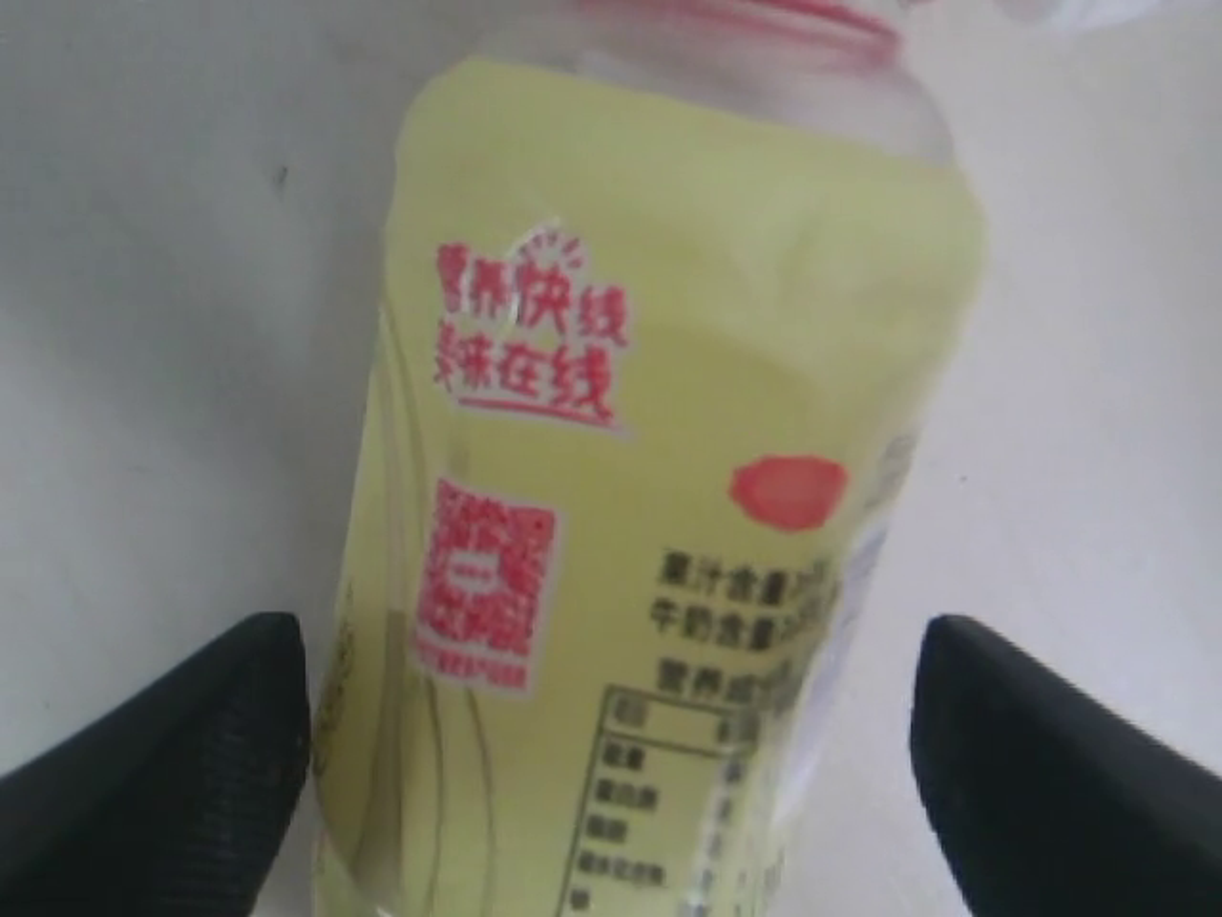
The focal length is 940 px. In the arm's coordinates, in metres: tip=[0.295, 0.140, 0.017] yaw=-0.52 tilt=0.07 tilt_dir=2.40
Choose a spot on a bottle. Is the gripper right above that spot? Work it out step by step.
Bottle: pixel (684, 237)
Going straight down, the gripper lands at: (620, 685)
Offset right in the image ~ 0.005 m
Offset up in the image ~ 0.060 m
Image right, in the arm's axes = (cos(yaw), sin(yaw)) = (cos(-0.52), sin(-0.52)) = (0.868, -0.497)
Image up, in the arm's axes = (-sin(yaw), cos(yaw)) = (0.497, 0.868)
Move = offset right * image right + offset up * image up = 0.005 * (0.868, -0.497) + 0.060 * (0.497, 0.868) = (0.034, 0.050) m
New position = tip + move = (0.295, 0.140) + (0.034, 0.050) = (0.329, 0.190) m
Distance to move = sqrt(0.034**2 + 0.050**2) = 0.060 m
Lined up (within 0.02 m)? 0.060 >= 0.02, so no
